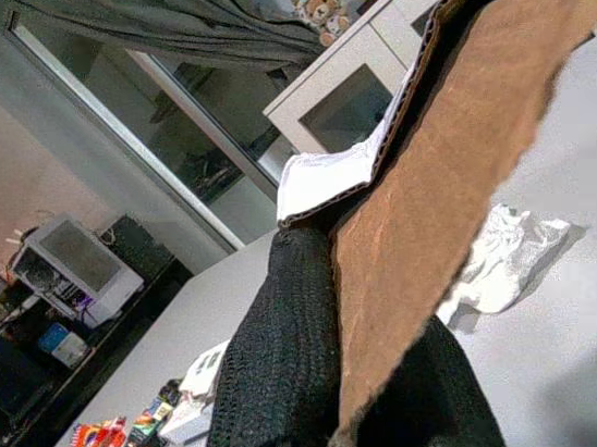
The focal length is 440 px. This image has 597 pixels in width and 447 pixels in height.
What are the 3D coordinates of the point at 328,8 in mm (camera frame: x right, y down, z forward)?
(82, -590, 1179)

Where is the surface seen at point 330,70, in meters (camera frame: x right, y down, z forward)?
(0.075, -0.360, 1.018)

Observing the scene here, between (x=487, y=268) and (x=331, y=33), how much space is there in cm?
108.3

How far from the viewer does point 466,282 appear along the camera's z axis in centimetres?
30.9

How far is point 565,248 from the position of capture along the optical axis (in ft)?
0.897

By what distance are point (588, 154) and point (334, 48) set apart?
0.767m

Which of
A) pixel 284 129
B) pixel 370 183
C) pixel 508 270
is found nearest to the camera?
pixel 370 183

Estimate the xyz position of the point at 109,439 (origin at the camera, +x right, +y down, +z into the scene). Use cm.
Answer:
(-26.9, 30.8, 63.8)

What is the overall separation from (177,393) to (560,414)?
1.462ft

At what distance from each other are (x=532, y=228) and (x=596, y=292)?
0.076 metres

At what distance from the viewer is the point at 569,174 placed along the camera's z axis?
32.5 centimetres

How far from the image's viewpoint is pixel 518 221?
1.048ft

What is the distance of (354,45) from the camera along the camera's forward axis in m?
0.961

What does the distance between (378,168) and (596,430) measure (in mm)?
186

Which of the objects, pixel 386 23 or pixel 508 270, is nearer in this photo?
pixel 508 270

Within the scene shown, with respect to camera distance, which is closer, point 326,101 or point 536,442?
point 536,442

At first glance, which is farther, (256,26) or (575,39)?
(256,26)

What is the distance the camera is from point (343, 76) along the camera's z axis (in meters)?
1.012

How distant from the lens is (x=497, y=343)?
258mm

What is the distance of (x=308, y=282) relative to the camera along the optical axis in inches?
2.76

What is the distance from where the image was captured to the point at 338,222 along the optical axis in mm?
90

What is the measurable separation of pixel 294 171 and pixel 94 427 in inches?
28.86

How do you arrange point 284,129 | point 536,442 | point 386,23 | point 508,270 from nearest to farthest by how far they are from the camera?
point 536,442 < point 508,270 < point 386,23 < point 284,129
